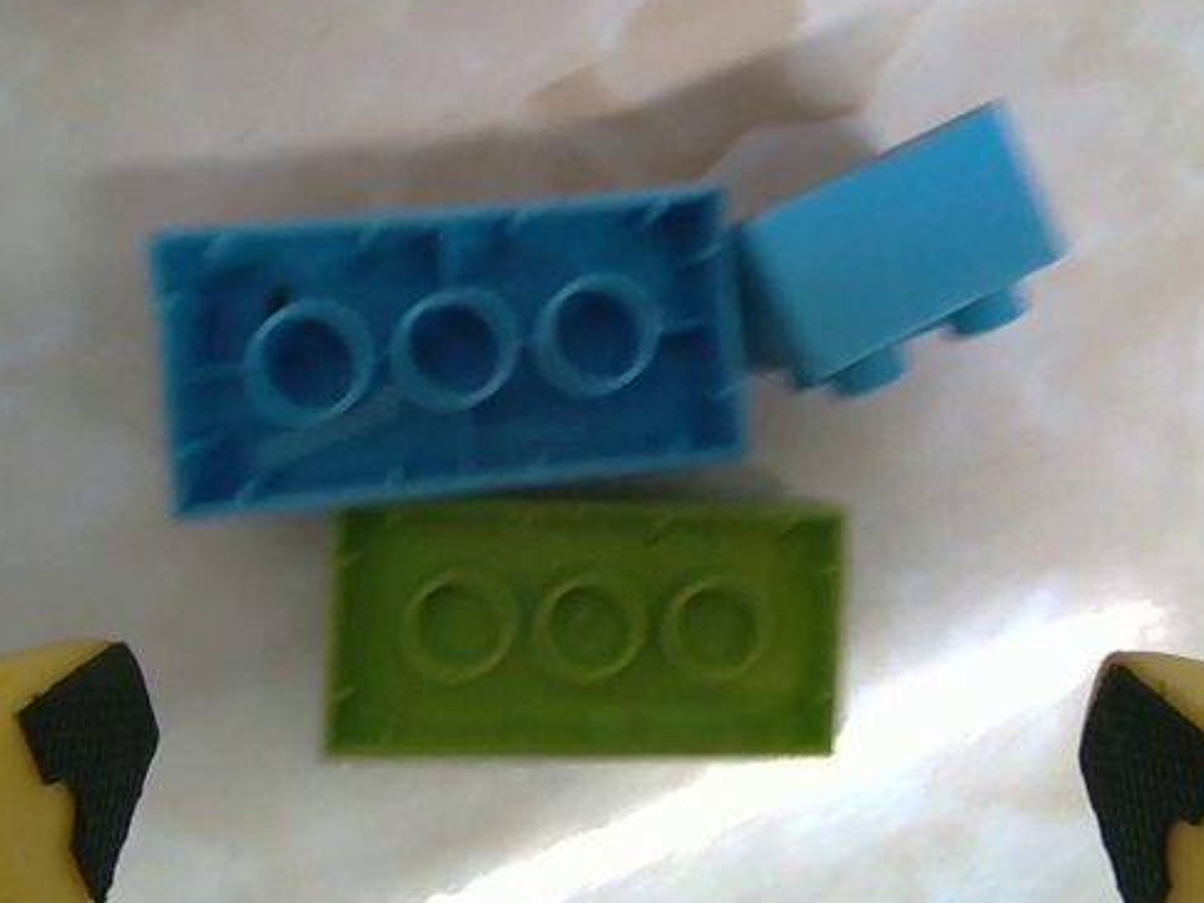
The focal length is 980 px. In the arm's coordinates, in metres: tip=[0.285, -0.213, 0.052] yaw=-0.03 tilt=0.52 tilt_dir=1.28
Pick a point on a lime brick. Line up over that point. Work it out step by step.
Lime brick: pixel (585, 625)
Going straight down, the gripper lands at: (578, 623)
Offset right in the picture: about 0.001 m
Offset up in the picture: about -0.001 m
Picture right, in the arm's axes = (cos(yaw), sin(yaw)) = (cos(-0.03), sin(-0.03)) = (1.000, -0.030)
Picture up, in the arm's axes = (-sin(yaw), cos(yaw)) = (0.030, 1.000)
Move = offset right * picture right + offset up * picture up = 0.001 * (1.000, -0.030) + (-0.001) * (0.030, 1.000) = (0.001, -0.001) m
Target = tip + move = (0.285, -0.213) + (0.001, -0.001) = (0.286, -0.214) m
Length of the move = sqrt(0.001^2 + (-0.001)^2) = 0.001 m
Lined up before the move (within 0.02 m)? 0.001 < 0.02, so yes
